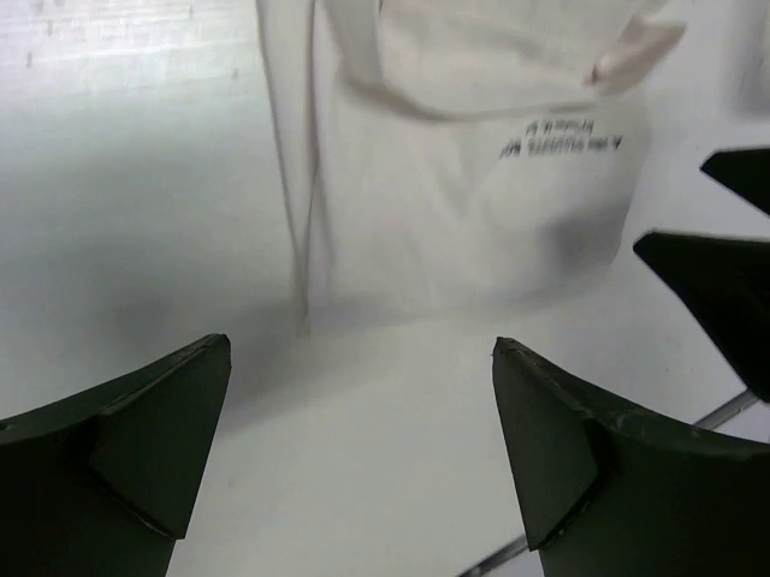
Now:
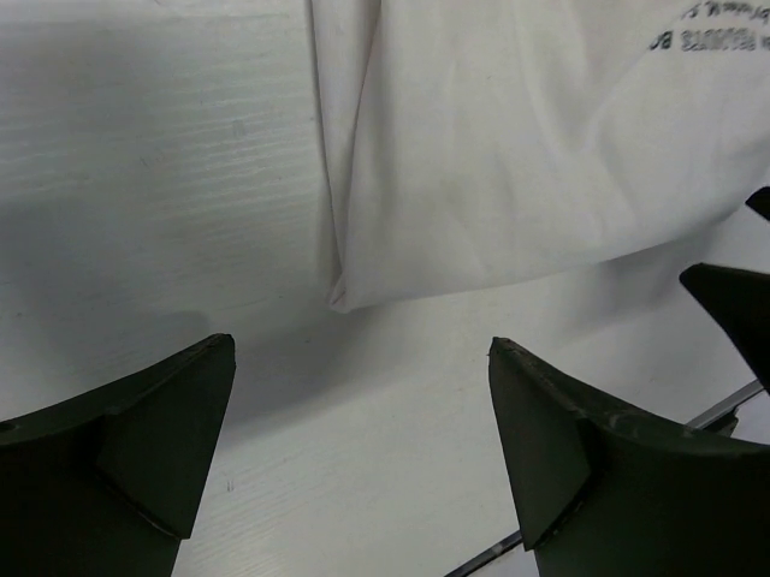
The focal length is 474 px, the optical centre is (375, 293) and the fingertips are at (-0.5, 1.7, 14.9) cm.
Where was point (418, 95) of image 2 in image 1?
[345, 192]
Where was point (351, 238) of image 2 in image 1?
[312, 288]
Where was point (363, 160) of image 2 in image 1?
[316, 235]
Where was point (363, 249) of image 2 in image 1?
[320, 294]
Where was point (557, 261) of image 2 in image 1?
[462, 298]
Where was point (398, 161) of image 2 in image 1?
[337, 234]
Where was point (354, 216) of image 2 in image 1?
[313, 273]
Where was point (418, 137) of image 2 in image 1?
[348, 218]
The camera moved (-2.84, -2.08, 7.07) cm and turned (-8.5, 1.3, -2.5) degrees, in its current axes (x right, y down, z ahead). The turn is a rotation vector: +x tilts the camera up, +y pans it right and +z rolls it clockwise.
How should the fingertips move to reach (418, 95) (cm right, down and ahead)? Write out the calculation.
Match in image 1: (345, 192)
Lens distortion: small
Corrected for the turn = (345, 192) rotated by (8.5, -1.3, 2.5) degrees = (339, 114)
Disparity in x = 339 - 418 = -79 px
Pixels from centre = 339 - 375 = -36 px
Depth = (focal length · move right - pixels from centre · move ahead) / disparity = (474 · (-2.84) - (-36) · 7.07) / (-79) = (-1346.16 - (-254.52)) / (-79) = -1091.64 / (-79) = 13.8 cm
Right of the camera = (x - centre x) · depth / focal length = (418 - 375) · 13.8 / 474 = 1.3 cm
Down from the camera = (y - centre y) · depth / focal length = (95 - 293) · 13.8 / 474 = -5.8 cm
From the fingertips = (right, down, depth) - fingertips = (1.3, -5.8, 13.8) - (-0.5, 1.7, 14.9) = (1.8, -7.5, -1.1) cm
Between the fingers? no
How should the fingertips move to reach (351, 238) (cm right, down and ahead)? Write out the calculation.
Match in image 1: (312, 288)
Lens distortion: small
Corrected for the turn = (312, 288) rotated by (8.5, -1.3, 2.5) degrees = (302, 214)
Disparity in x = 302 - 351 = -49 px
Pixels from centre = 302 - 375 = -73 px
Depth = (focal length · move right - pixels from centre · move ahead) / disparity = (474 · (-2.84) - (-73) · 7.07) / (-49) = (-1346.16 - (-516.11)) / (-49) = -830.05 / (-49) = 16.9 cm
Right of the camera = (x - centre x) · depth / focal length = (351 - 375) · 16.9 / 474 = -0.9 cm
Down from the camera = (y - centre y) · depth / focal length = (238 - 293) · 16.9 / 474 = -2.0 cm
From the fingertips = (right, down, depth) - fingertips = (-0.9, -2.0, 16.9) - (-0.5, 1.7, 14.9) = (-0.4, -3.7, 2.0) cm
Between the fingers? no
